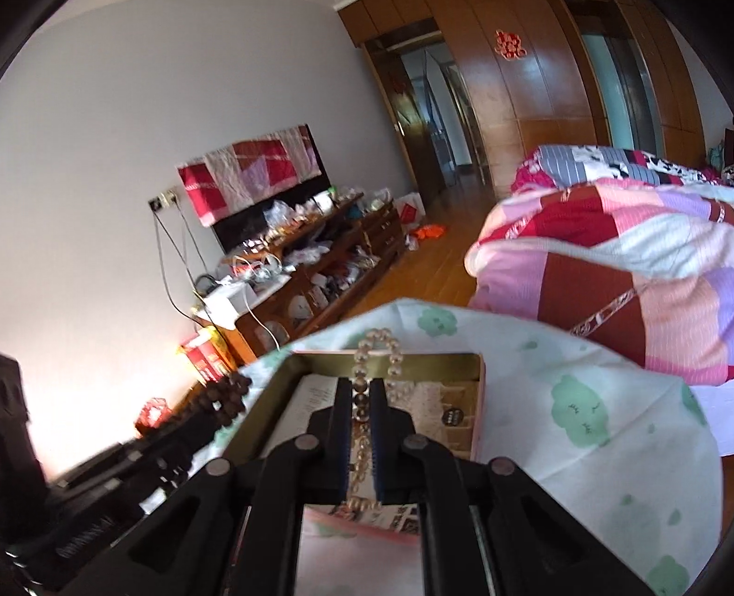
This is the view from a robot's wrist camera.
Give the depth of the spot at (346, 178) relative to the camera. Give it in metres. 2.19 m
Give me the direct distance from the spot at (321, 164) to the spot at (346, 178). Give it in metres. 0.43 m
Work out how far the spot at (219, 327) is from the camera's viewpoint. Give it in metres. 1.21 m
